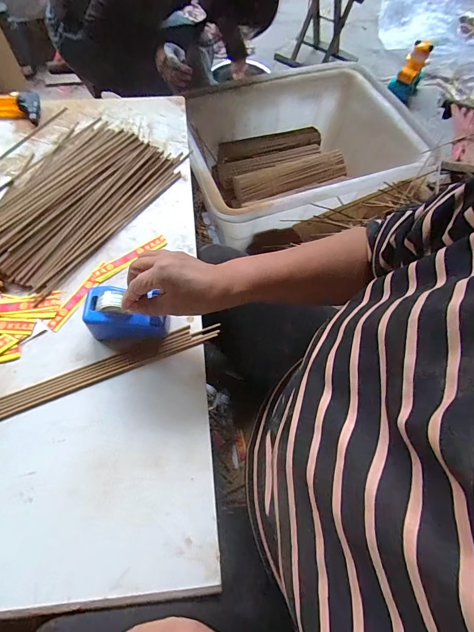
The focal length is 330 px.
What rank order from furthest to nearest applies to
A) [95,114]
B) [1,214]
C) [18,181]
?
1. [95,114]
2. [18,181]
3. [1,214]

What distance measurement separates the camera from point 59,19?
2.541 ft

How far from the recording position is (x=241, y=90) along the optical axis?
838 millimetres

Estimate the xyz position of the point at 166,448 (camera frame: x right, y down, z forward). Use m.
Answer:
(-0.083, 0.150, 0.389)

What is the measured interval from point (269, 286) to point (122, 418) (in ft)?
0.76

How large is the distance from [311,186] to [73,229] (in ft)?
2.14

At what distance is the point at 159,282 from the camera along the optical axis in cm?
33.6

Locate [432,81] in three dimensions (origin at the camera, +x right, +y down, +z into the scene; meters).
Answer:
(0.789, -0.959, 1.369)

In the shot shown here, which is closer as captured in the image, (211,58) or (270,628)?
(270,628)

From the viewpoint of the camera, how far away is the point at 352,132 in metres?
0.89

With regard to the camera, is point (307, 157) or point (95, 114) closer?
point (95, 114)

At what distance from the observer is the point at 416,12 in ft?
4.87

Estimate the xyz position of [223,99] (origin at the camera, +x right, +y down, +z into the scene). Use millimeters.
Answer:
(-39, -567, 842)

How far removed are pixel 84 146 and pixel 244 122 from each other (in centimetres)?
52.5

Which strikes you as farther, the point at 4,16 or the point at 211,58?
the point at 4,16

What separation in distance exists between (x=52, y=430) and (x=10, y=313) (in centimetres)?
17.3

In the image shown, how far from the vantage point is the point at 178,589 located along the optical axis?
1.121 ft

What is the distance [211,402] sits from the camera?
82.3 centimetres

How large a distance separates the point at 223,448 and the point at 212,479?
43.1 cm

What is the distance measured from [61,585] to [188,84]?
95.6 cm

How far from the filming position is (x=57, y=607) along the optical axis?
1.064ft

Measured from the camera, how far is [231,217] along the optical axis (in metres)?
0.68

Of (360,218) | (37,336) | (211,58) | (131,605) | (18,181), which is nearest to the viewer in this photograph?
(131,605)
